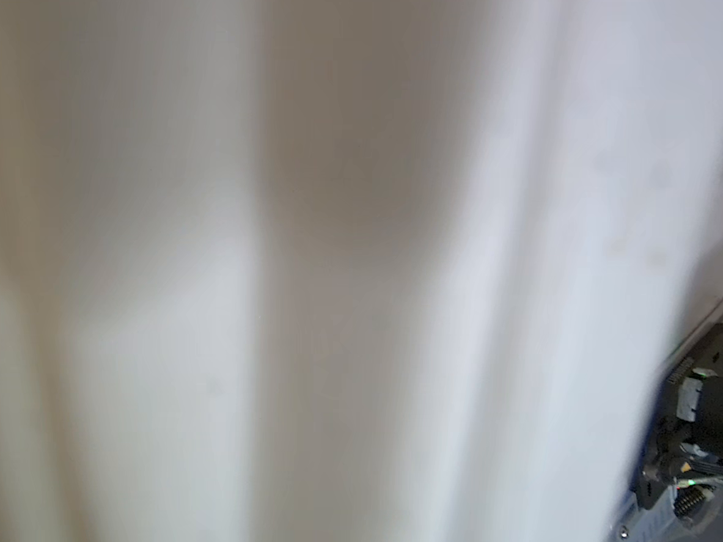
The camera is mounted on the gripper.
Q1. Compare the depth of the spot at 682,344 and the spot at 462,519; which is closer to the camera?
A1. the spot at 462,519

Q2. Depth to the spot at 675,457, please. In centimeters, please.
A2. 42.1 cm

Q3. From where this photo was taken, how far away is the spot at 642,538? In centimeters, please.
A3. 41.0 cm

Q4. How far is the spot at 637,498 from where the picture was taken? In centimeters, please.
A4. 40.0 cm

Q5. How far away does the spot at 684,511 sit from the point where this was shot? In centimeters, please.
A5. 45.4 cm

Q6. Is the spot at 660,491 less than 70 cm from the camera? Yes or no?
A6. yes

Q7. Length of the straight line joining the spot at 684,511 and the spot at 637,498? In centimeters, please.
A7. 9.0 cm

